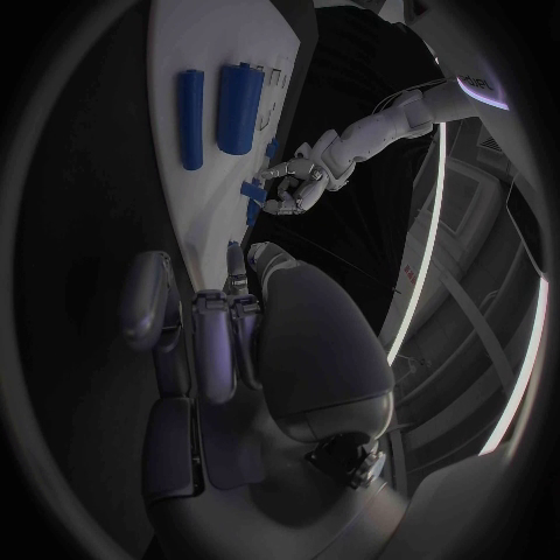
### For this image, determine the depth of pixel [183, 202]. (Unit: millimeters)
The depth is 89 mm.

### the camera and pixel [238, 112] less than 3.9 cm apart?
No.

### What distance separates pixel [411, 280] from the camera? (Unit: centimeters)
Its depth is about 216 cm.

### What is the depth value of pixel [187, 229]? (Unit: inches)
Roughly 4 in from the viewpoint.

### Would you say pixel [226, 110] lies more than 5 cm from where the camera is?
Yes.

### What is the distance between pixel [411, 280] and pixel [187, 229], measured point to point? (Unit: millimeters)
Looks like 3200 mm.

